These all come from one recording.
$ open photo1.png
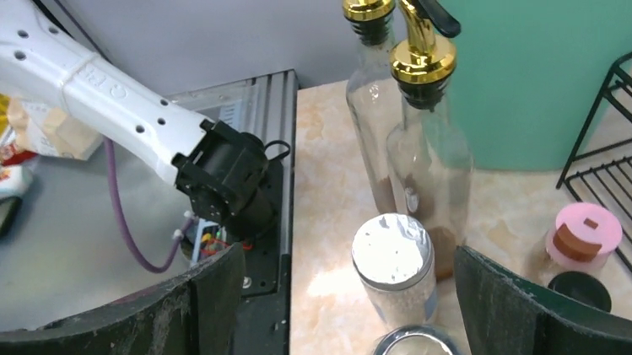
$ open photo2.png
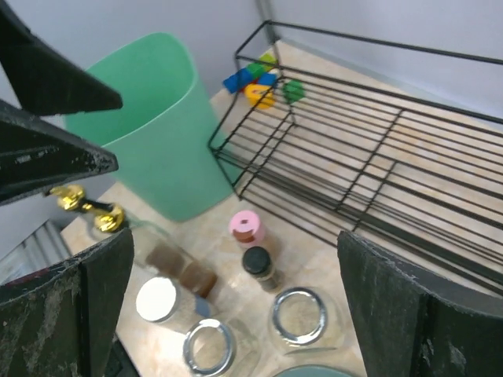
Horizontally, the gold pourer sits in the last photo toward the left.
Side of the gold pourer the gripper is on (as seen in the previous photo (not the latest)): left
